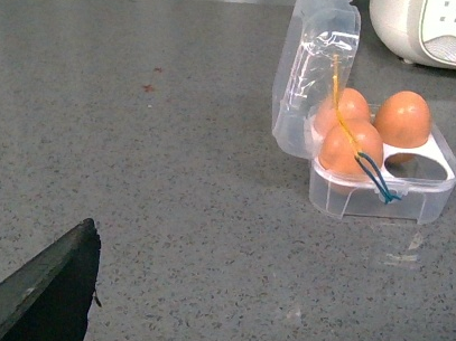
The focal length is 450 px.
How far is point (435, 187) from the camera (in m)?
0.290
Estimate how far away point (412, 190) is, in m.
0.287
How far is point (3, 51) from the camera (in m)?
0.529
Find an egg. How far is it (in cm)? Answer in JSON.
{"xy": [337, 152], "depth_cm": 29.4}
